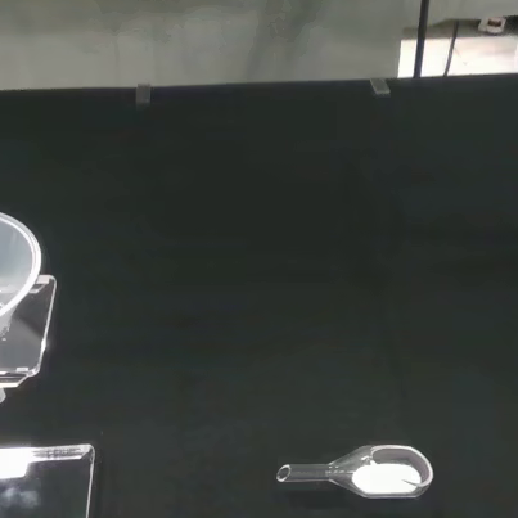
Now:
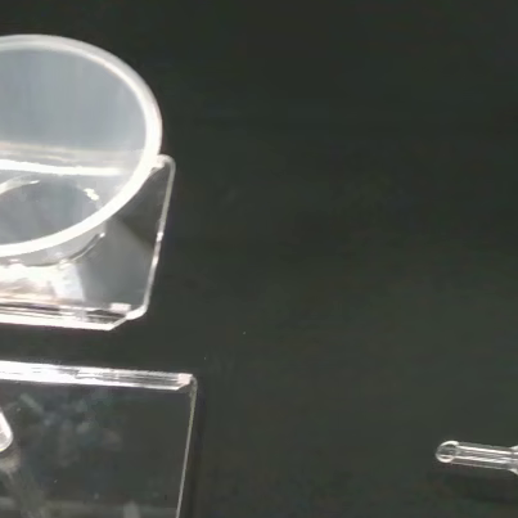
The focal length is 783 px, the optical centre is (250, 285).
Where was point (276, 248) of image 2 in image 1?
[153, 345]
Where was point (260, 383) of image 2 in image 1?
[144, 445]
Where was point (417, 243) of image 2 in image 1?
[260, 330]
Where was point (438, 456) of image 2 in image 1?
[278, 478]
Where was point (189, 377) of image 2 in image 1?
[88, 446]
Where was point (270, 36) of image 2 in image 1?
[141, 186]
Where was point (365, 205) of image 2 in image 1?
[220, 305]
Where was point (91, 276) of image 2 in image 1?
[2, 355]
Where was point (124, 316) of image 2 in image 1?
[25, 375]
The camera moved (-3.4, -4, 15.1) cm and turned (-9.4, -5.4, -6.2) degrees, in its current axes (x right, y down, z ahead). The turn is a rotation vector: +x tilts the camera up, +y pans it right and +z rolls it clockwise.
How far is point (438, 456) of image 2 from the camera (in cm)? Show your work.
Same point in image 1: (278, 478)
Lens distortion: small
Without the rotation = (278, 478) rotated by (9.4, 5.4, 6.2) degrees = (337, 353)
Shift in y = 353 − 456 = -103 px
Pixels from centre = 353 − 285 = 68 px
Depth = (focal length × move down − pixels from centre × move ahead) / shift = (783 × (-4) − 68 × 15.1) / (-103) = (-3132 − 1026.8) / (-103) = -4158.8 / (-103) = 40.4 cm
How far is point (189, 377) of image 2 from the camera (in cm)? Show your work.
Same point in image 1: (88, 446)
Lens distortion: small
Without the rotation = (88, 446) rotated by (9.4, 5.4, 6.2) degrees = (157, 300)
Shift in y = 300 − 377 = -77 px
Pixels from centre = 300 − 285 = 15 px
Depth = (focal length × move down − pixels from centre × move ahead) / shift = (783 × (-4) − 15 × 15.1) / (-77) = (-3132 − 226.5) / (-77) = -3358.5 / (-77) = 43.6 cm
